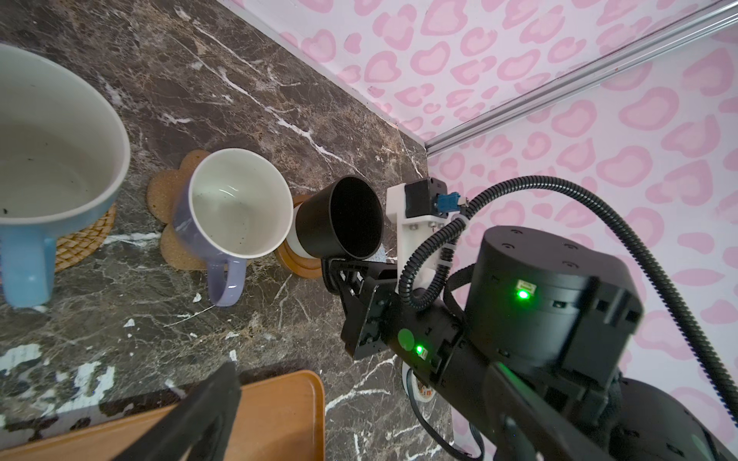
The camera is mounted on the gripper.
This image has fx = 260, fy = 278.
How far apart are the jaw tips and the black cup at pixel x=352, y=226? Answer in a sentence. The fingertips are 25.4cm from the black cup at pixel x=352, y=226.
How much approach distance remains between the fingertips and the light blue cup at pixel x=65, y=148? Tell me briefly. Something like 14.6cm.
In the hand cam, gripper up or down to aim squarely at the light blue cup at pixel x=65, y=148? Answer in a sentence. It's up.
Should the jaws be shifted right to match up with the light blue cup at pixel x=65, y=148? No
